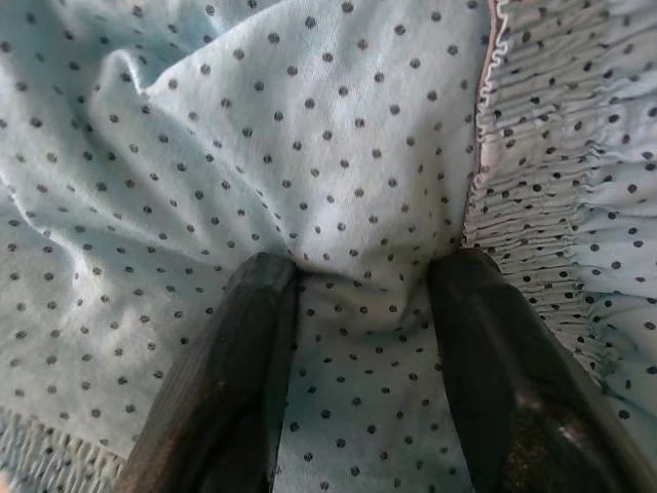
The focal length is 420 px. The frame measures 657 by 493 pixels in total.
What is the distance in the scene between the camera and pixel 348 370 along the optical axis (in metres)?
0.094

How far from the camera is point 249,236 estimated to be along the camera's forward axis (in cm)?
9.4

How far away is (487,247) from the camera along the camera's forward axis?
0.096m

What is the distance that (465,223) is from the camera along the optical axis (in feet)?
0.309

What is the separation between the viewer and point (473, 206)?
91 millimetres

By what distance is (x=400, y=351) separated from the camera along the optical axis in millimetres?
98

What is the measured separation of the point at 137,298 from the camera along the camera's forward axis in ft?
0.300
